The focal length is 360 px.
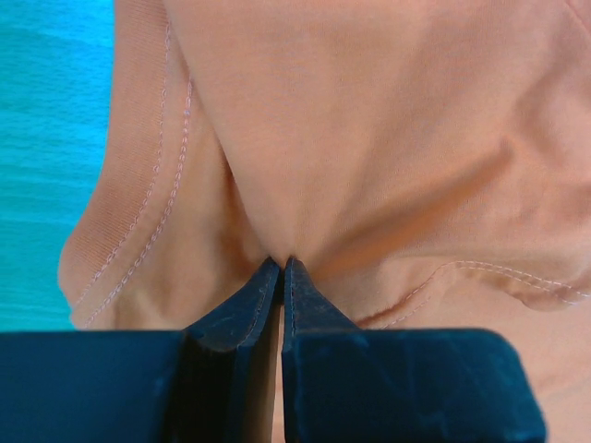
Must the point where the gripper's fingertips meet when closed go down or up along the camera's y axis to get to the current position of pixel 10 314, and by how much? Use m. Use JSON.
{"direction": "down", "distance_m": 0.022}

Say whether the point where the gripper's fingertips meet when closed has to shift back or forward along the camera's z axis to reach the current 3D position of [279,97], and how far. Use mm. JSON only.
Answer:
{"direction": "back", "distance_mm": 24}

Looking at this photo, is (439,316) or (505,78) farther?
(439,316)

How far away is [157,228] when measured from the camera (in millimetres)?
137

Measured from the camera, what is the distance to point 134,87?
0.121 m

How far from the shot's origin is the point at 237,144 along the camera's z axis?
0.420 feet

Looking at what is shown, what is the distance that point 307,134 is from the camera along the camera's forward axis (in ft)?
0.430

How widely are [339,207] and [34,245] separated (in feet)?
0.401

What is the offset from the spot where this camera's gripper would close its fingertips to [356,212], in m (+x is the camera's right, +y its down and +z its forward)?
(0.029, -0.022, -0.006)

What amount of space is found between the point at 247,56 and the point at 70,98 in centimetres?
6.3

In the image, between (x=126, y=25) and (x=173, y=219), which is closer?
(x=126, y=25)

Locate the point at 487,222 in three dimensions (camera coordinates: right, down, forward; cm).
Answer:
(7.6, -0.2, 14.4)

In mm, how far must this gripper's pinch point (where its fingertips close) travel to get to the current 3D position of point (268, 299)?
51

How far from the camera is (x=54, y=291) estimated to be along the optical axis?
15.2 centimetres

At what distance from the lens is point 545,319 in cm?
17.4

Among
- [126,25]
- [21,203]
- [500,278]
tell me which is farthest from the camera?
[500,278]

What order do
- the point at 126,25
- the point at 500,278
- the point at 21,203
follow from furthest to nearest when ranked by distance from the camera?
1. the point at 500,278
2. the point at 21,203
3. the point at 126,25

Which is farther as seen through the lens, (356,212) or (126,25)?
(356,212)

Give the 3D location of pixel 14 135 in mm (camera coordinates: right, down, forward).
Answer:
(-100, -32, 126)

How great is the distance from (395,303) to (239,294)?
8.3cm

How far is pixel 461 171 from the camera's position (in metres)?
0.141

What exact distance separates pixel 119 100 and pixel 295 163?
0.210 ft

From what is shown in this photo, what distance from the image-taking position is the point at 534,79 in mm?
129

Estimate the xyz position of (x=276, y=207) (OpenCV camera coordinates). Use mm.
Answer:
(-8, -7, 136)

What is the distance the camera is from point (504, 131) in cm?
13.7

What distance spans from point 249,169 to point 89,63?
63 millimetres

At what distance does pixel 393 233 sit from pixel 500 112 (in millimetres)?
60
